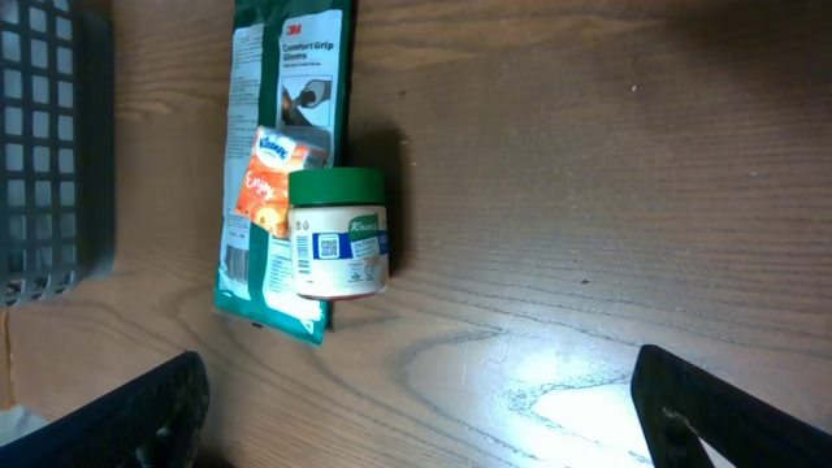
Zoomed in at the bottom of this image and scrolling up, which of the jar or the package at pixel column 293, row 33 comes into view first?
Answer:
the jar
Measuring the gap starting at the gripper and ending at the package, which direction would the ruler point, from the camera's view, right or left?
Answer:
left
Would at least one of these be false in the camera view: 'the jar is right of the gripper', 'the gripper is left of the jar'?
Answer:
yes
